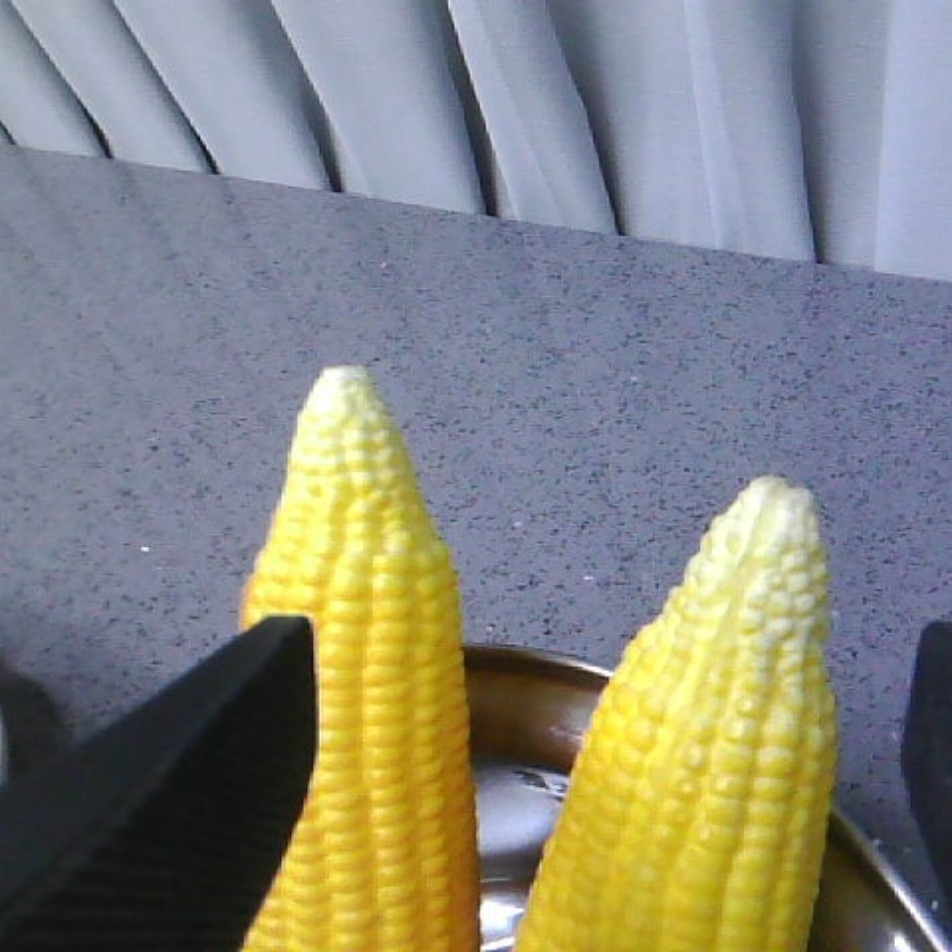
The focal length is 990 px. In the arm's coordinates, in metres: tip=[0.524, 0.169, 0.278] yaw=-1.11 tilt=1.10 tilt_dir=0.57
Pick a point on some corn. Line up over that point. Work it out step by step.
Corn: at (685, 843)
Where the gripper would land: (681, 842)
Gap right in the image ~ 0.001 m
Gap up in the image ~ 0.000 m
Image right, in the arm's axes = (cos(yaw), sin(yaw)) = (cos(-1.11), sin(-1.11)) = (0.445, -0.896)
Image up, in the arm's axes = (-sin(yaw), cos(yaw)) = (0.896, 0.445)
Move = gap right * image right + gap up * image up = 0.001 * (0.445, -0.896) + 0.000 * (0.896, 0.445) = (0.000, -0.001) m
Target = tip + move = (0.524, 0.169) + (0.000, -0.001) = (0.524, 0.168) m
Distance to move = sqrt(0.000**2 + (-0.001)**2) = 0.001 m
Lined up before the move (within 0.02 m)? 0.001 < 0.02, so yes
